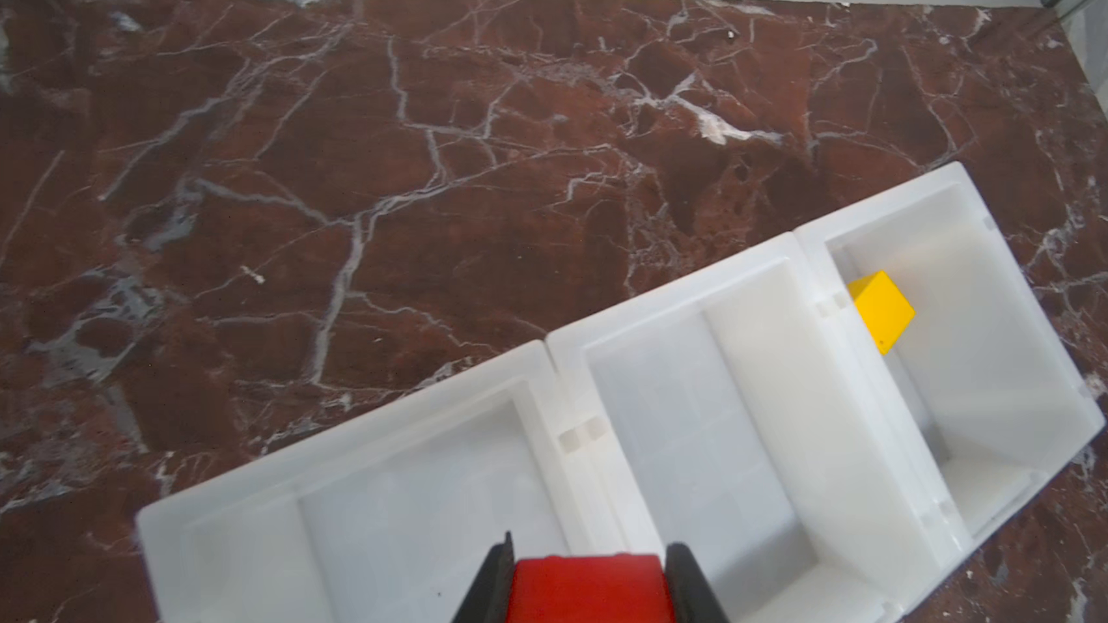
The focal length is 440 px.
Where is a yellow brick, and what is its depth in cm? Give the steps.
Location: (885, 309)
Opposite edges: (867, 276), (899, 335)
Apparent span = √((899 - 867)² + (335 - 276)²) = 67 px
Physical span ≈ 3.7 cm
Depth = focal length × physical span / apparent span = 440 × 3.7 / 67 = 24.3 cm
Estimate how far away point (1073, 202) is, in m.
0.38
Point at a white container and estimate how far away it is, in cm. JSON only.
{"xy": [720, 423], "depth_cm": 24.7}
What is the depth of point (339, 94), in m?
0.24
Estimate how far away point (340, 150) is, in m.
0.23
